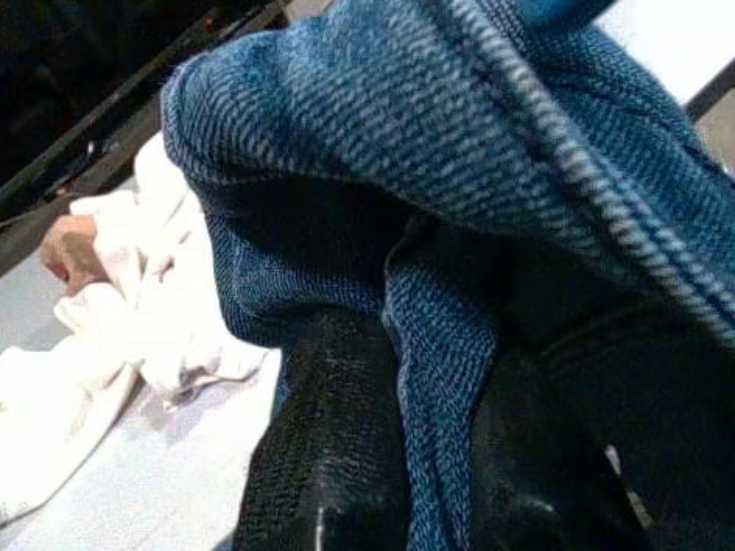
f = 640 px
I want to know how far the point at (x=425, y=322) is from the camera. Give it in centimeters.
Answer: ~7.3 cm
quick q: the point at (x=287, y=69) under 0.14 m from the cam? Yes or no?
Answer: yes
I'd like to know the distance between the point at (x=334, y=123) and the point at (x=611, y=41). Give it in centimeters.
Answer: ~3.1 cm
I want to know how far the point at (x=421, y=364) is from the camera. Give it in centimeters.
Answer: ~7.0 cm
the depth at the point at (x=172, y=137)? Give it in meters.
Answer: ~0.073 m
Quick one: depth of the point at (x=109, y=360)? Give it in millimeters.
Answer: ~429 mm
